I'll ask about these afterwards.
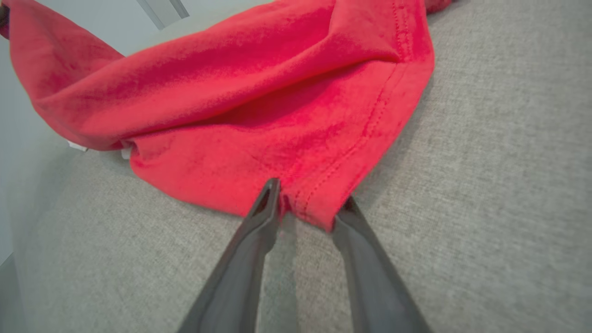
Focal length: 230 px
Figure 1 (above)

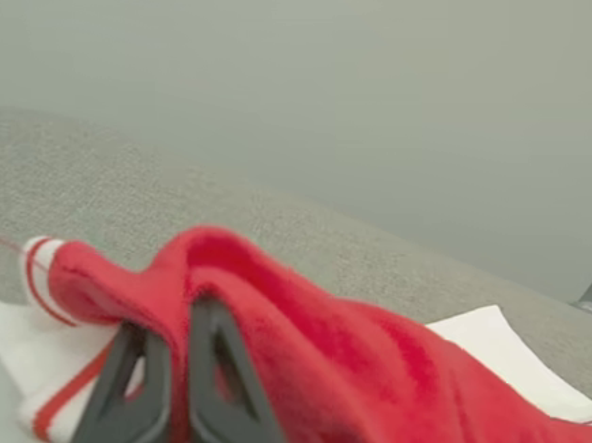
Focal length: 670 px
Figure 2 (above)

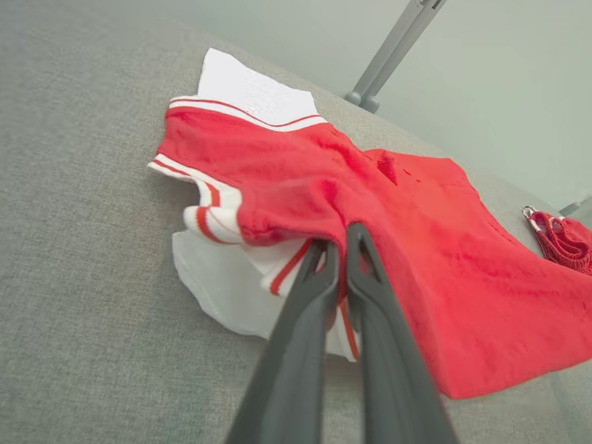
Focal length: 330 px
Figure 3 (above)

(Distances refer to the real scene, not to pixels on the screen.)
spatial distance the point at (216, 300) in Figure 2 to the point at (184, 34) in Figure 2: 679 mm
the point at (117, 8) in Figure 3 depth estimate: 337 mm
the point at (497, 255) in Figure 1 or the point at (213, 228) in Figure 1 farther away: the point at (213, 228) in Figure 1
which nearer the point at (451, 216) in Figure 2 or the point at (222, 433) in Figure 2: the point at (222, 433) in Figure 2
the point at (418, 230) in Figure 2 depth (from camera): 791 mm
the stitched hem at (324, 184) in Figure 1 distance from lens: 98 mm
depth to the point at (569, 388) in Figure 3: 313 mm
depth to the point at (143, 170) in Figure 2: 433 mm
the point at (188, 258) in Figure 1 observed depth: 115 mm
